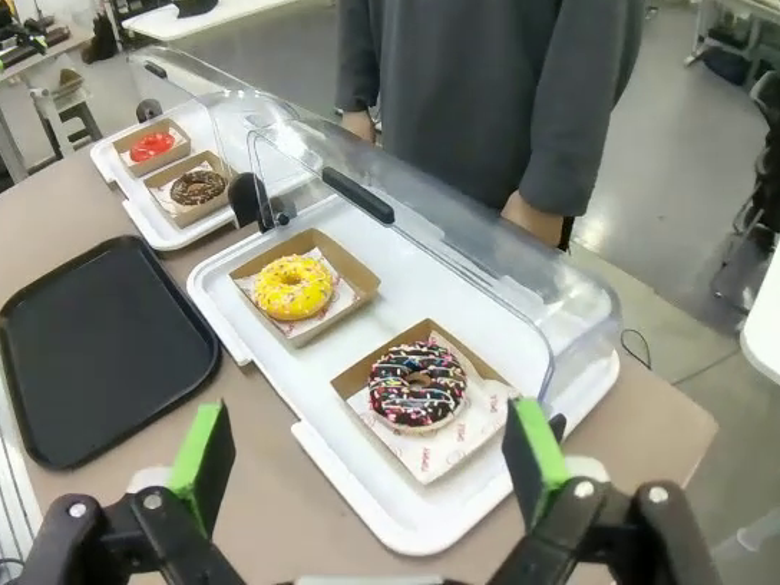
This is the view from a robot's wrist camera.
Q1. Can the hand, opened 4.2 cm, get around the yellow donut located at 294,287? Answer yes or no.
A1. No

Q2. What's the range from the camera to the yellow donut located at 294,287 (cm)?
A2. 58.0 cm

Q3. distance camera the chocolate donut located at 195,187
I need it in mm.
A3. 785 mm

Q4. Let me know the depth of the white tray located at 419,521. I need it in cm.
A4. 39.5 cm

